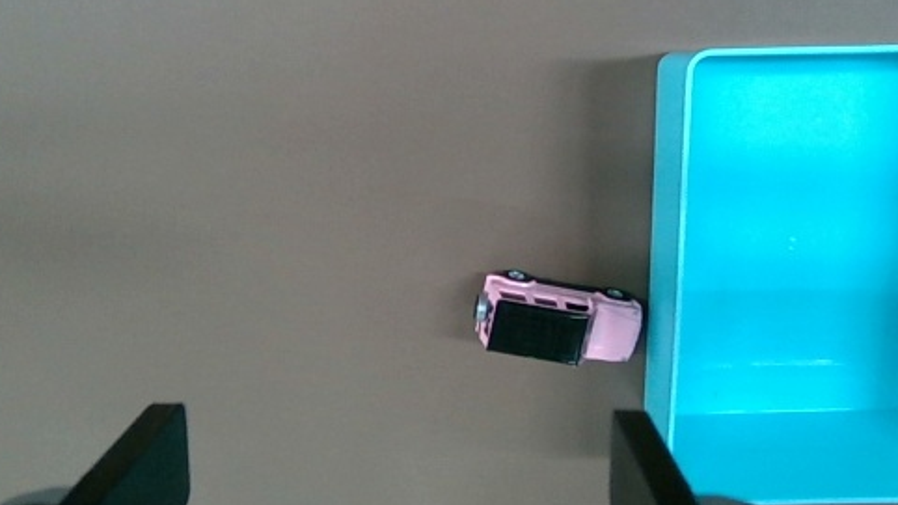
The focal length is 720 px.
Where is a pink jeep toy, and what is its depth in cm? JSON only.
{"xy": [530, 315], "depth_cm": 53.3}
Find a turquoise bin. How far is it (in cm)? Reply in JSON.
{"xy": [848, 211], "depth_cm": 55.6}
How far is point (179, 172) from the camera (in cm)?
54.7
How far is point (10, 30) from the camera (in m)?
0.52
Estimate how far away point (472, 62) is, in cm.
53.1
